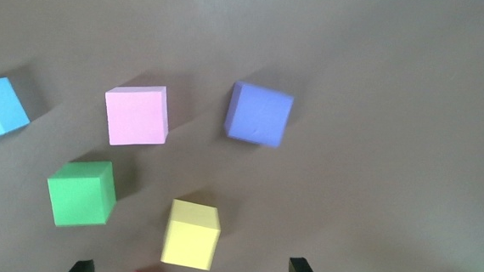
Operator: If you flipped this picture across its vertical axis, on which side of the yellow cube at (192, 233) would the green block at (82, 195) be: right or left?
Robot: right
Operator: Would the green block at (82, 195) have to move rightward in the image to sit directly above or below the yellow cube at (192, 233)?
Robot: yes
